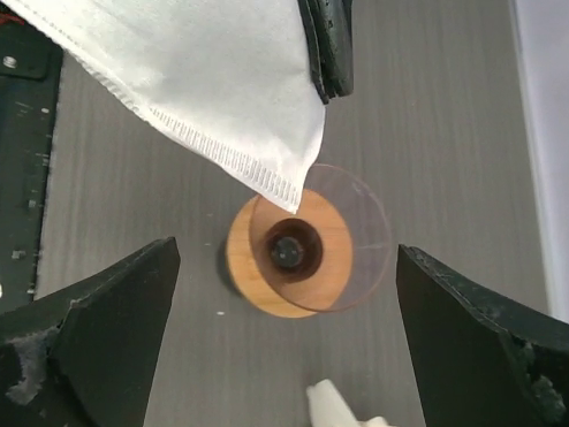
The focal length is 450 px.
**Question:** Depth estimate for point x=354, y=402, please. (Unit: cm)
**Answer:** 55.3 centimeters from the camera.

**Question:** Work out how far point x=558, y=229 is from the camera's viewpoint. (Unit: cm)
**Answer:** 71.4 centimeters.

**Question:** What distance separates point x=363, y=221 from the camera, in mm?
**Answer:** 399 millimeters, roughly.

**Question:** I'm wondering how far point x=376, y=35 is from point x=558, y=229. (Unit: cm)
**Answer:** 42.6 centimeters

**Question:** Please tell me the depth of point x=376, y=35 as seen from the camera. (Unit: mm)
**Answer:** 672 millimeters, roughly.

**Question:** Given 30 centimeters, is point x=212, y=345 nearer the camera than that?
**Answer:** No.

